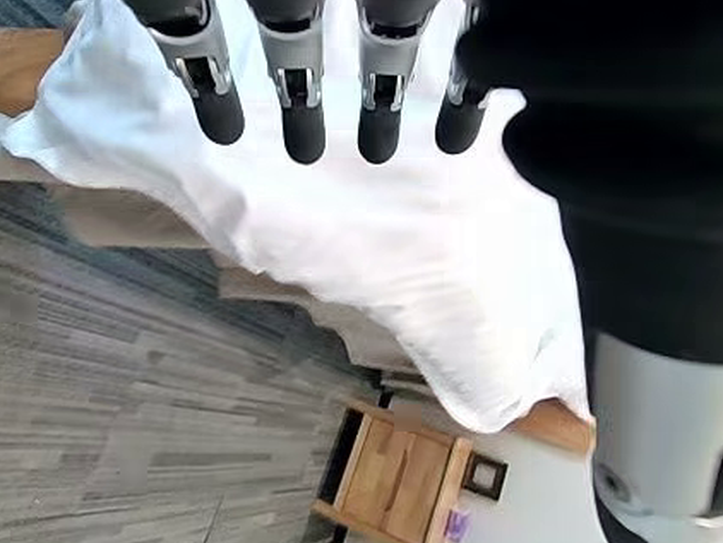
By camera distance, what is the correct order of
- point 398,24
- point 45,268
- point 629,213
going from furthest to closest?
1. point 45,268
2. point 398,24
3. point 629,213

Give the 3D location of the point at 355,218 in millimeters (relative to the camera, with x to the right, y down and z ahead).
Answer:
(-5, -41, 406)

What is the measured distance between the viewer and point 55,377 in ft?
2.750

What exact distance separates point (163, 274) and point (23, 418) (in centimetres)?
30.4

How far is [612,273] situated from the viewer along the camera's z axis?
7.8 cm

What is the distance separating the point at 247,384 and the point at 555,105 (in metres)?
1.306

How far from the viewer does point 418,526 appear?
1.782m

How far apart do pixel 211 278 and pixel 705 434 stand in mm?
1064

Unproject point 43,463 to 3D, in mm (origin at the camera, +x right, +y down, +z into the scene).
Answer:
(-498, 300, 859)

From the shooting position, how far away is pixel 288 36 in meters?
0.130

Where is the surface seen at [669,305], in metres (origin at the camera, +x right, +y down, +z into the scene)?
(0.044, 0.005, 0.076)

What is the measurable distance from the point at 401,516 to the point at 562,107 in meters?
1.938

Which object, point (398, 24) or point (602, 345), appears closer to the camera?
point (602, 345)

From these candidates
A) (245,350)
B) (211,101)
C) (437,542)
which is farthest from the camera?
(437,542)

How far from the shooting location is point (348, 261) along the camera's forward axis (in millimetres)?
432

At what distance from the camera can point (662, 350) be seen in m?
0.080

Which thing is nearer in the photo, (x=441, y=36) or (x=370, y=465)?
(x=441, y=36)

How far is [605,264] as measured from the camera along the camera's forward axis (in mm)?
78

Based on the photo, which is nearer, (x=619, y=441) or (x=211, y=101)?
(x=619, y=441)

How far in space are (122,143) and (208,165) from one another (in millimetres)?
70

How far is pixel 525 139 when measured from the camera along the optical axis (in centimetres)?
8.0

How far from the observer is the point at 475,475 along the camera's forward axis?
2.050 meters

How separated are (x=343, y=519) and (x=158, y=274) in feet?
4.183
